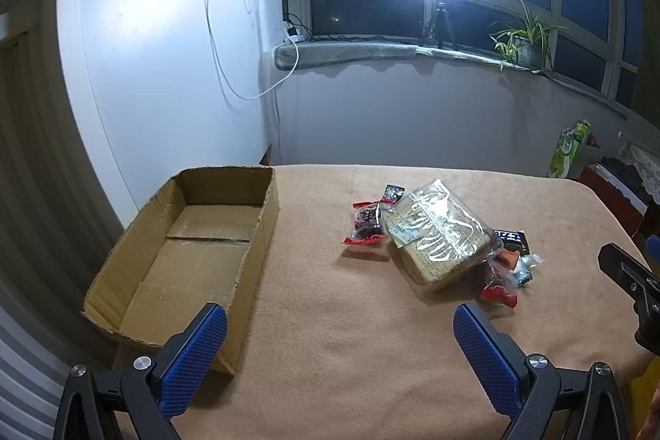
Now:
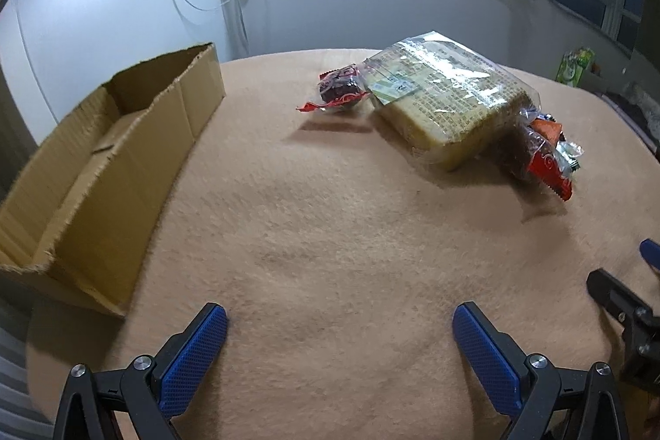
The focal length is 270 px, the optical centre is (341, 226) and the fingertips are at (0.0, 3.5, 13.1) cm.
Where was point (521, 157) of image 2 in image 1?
[482, 284]
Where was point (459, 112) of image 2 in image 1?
[442, 260]
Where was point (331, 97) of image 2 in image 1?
[364, 235]
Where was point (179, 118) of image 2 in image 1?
[260, 243]
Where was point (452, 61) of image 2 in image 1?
[444, 215]
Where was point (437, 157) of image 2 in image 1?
[428, 288]
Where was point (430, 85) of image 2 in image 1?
[428, 236]
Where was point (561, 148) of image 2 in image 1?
[519, 265]
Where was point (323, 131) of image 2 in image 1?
[357, 259]
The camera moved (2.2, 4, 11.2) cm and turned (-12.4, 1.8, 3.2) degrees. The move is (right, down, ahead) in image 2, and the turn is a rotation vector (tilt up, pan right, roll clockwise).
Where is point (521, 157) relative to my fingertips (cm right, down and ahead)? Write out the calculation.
In image 1: (482, 284)
Lens distortion: too large to triangulate
Depth: about 13.9 cm
Right of the camera: about 11.4 cm
Down from the camera: about -4.4 cm
From the fingertips = (right, down, depth) - fingertips = (11.4, -4.4, 13.9) - (0.0, 3.5, 13.1) = (11.4, -7.9, 0.8) cm
Would closing now pinch that exact spot? no
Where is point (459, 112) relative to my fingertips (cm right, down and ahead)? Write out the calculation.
In image 1: (442, 260)
Lens distortion: too large to triangulate
Depth: about 13.8 cm
Right of the camera: about 7.0 cm
Down from the camera: about -6.8 cm
From the fingertips = (right, down, depth) - fingertips = (7.0, -6.8, 13.8) - (0.0, 3.5, 13.1) = (7.0, -10.3, 0.7) cm
Would closing now pinch that exact spot? no
